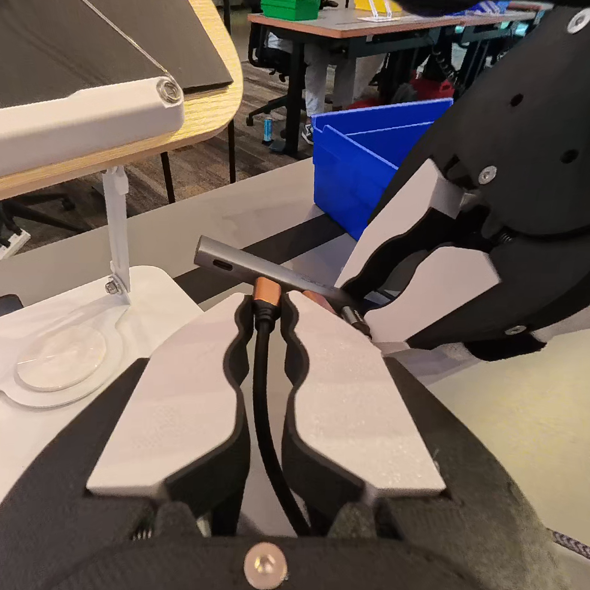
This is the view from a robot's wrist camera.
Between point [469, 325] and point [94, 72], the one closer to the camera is point [469, 325].
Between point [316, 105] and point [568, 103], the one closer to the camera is point [568, 103].
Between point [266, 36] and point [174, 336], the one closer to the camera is point [174, 336].
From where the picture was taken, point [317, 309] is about 11.5 cm away.
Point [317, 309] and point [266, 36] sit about 296.8 cm from each other.
